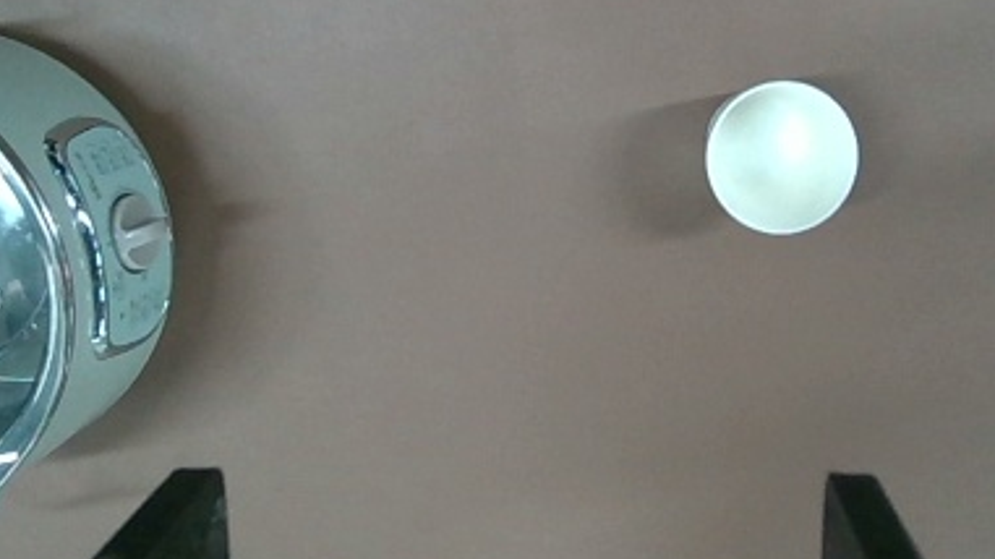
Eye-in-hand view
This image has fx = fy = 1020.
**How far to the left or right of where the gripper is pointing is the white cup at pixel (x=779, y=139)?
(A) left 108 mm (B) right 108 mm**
B

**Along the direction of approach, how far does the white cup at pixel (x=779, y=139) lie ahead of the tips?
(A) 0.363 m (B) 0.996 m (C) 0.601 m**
A

